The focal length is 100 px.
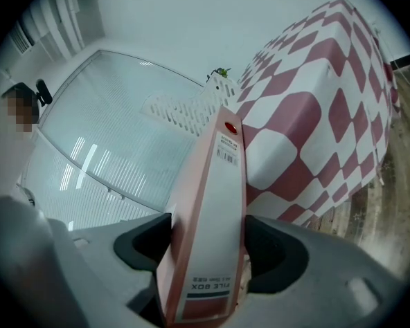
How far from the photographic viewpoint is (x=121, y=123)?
600 mm

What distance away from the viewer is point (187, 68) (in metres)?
0.793

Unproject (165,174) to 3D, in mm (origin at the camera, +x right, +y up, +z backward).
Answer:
(-265, -71, -671)

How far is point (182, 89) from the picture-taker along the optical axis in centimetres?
78.5

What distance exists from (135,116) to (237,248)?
880 millimetres

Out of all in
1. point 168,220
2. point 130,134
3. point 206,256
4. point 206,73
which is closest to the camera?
point 206,256

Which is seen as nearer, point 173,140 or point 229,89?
point 229,89

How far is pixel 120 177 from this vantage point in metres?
0.568

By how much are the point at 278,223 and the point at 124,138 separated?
83.1 cm

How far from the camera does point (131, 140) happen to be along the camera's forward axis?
24.36 inches

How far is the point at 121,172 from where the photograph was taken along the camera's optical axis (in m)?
0.576

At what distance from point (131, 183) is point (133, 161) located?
0.469 ft

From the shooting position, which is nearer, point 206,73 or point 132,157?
point 132,157

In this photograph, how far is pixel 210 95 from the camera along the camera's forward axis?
34.8 centimetres

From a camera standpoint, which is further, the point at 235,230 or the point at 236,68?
the point at 236,68

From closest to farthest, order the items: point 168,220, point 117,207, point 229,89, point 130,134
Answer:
point 168,220
point 229,89
point 117,207
point 130,134

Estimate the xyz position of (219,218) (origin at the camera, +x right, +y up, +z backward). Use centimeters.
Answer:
(1.1, -4.2, -7.5)

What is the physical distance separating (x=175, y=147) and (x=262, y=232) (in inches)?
28.32

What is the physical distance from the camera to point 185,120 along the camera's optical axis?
1.227 feet

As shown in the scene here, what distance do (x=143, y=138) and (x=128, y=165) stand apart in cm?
20.1

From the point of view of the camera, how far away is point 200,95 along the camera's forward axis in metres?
0.347

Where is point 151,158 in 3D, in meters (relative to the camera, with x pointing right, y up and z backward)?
(-0.356, 0.034, -0.652)

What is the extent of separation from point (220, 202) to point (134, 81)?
1105 mm
